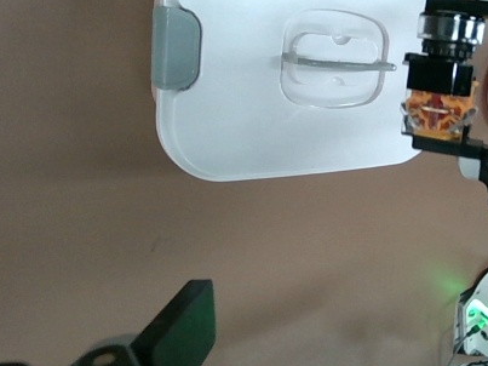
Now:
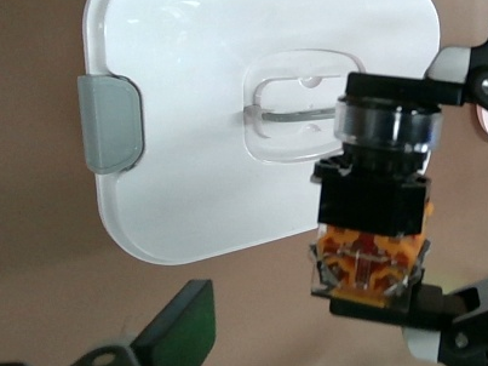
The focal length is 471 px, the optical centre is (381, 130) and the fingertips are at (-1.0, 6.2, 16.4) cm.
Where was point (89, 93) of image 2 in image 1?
[162, 21]
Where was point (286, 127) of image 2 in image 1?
[316, 76]
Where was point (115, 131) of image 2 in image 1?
[179, 55]
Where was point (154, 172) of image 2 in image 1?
[205, 96]
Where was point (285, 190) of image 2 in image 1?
[309, 132]
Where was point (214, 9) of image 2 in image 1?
out of view
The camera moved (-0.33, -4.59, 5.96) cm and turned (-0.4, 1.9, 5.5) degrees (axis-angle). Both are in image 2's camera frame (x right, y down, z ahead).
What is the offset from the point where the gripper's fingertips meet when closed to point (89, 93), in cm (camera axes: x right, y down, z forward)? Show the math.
Same point in image 1: (162, 21)
Lens distortion: small
Corrected for the turn = (162, 21) rotated by (0.4, -1.9, -5.5) degrees = (133, 38)
Disparity in y = 38 − 93 = -55 px
Pixels from centre = 38 − 130 = -92 px
Depth = (focal length × move down − pixels from centre × move ahead) ÷ disparity = (471 × (-4.59) − (-92) × 5.96) ÷ (-55) = (-2161.89 − (-548.32)) ÷ (-55) = -1613.57 ÷ (-55) = 29.3 cm
Right of the camera ≈ -18.4 cm
Down from the camera ≈ -2.3 cm
From the fingertips = (right, down, depth) − fingertips = (-18.4, -2.3, 29.3) − (-1.0, 6.2, 16.4) = (-17.4, -8.5, 12.9) cm
Between the fingers? no
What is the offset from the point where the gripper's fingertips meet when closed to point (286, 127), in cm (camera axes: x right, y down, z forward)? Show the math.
Same point in image 1: (316, 76)
Lens distortion: small
Corrected for the turn = (316, 76) rotated by (0.4, -1.9, -5.5) degrees = (295, 80)
Disparity in y = 80 − 127 = -47 px
Pixels from centre = 80 − 130 = -50 px
Depth = (focal length × move down − pixels from centre × move ahead) ÷ disparity = (471 × (-4.59) − (-50) × 5.96) ÷ (-47) = (-2161.89 − (-298)) ÷ (-47) = -1863.89 ÷ (-47) = 39.7 cm
Right of the camera = (x − centre x) × depth ÷ focal length = (286 − 381) × 39.7 ÷ 471 = -8.0 cm
Down from the camera = (y − centre y) × depth ÷ focal length = (127 − 130) × 39.7 ÷ 471 = -0.3 cm
From the fingertips = (right, down, depth) − fingertips = (-8.0, -0.3, 39.7) − (-1.0, 6.2, 16.4) = (-7.0, -6.5, 23.3) cm
Between the fingers? no
